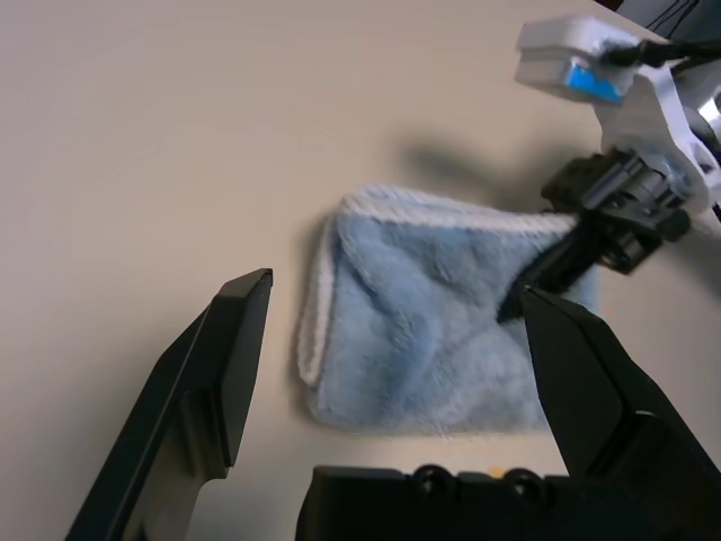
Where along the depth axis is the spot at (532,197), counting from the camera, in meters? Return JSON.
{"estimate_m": 0.313}
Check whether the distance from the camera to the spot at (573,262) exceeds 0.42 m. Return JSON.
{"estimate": false}
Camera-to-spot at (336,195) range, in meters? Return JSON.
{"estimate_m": 0.265}
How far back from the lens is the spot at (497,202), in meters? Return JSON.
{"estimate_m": 0.301}
